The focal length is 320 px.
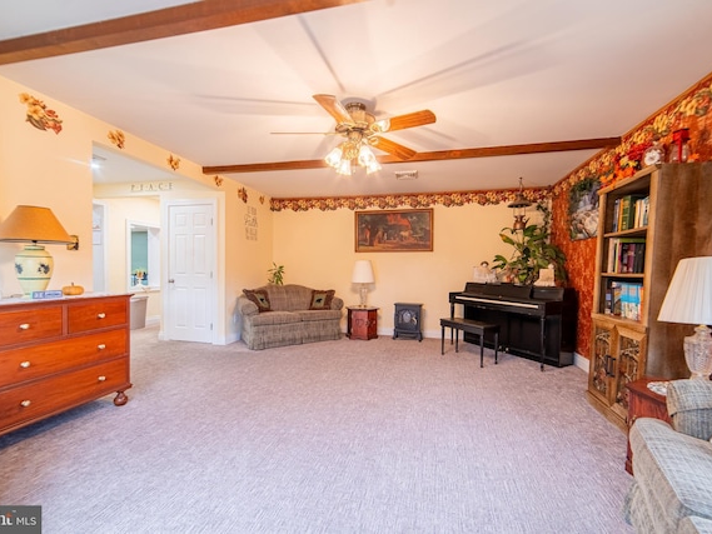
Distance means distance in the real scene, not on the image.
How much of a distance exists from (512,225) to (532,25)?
12.4 feet

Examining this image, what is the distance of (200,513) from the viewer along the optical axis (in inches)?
58.1

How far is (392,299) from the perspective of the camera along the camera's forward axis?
18.1ft

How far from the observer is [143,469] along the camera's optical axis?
179 cm

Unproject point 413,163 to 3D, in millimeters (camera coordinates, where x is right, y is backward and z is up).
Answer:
(671, -3761, 1210)

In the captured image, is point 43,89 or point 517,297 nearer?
point 43,89

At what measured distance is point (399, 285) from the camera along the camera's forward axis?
5497mm

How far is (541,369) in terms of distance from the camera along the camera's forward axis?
142 inches

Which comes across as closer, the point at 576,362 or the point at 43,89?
the point at 43,89

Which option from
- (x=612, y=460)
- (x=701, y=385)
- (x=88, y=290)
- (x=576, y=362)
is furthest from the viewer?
(x=576, y=362)

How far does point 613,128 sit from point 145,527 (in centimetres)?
418

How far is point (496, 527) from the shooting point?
141 cm

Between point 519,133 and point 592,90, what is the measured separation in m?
0.73

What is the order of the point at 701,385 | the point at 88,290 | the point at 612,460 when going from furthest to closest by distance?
the point at 88,290
the point at 612,460
the point at 701,385

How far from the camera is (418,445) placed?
6.74 feet

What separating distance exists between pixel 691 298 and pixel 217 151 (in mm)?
3960

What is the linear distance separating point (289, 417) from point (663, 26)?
319cm

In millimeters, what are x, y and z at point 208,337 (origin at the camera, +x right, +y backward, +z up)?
(-2140, -4667, -1017)

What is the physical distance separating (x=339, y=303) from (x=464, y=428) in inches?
127

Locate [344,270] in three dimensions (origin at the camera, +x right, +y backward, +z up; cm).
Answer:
(-20, -572, -7)

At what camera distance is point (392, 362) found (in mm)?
3872

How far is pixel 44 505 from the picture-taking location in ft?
4.94

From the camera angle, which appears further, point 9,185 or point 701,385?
point 9,185
